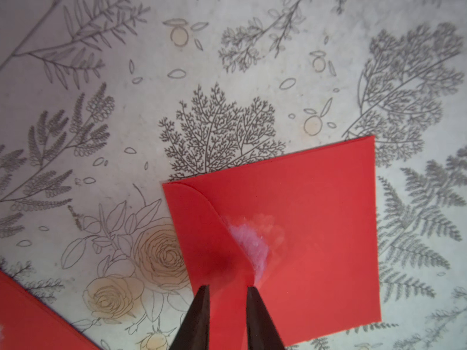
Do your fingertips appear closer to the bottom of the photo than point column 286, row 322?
no
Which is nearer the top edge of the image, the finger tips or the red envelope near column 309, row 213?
the red envelope near column 309, row 213
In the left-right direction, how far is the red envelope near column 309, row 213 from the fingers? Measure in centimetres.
right by 4.1 centimeters
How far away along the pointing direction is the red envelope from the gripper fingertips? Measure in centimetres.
2.5 centimeters
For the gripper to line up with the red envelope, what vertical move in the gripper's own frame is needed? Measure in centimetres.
up by 2.6 centimeters
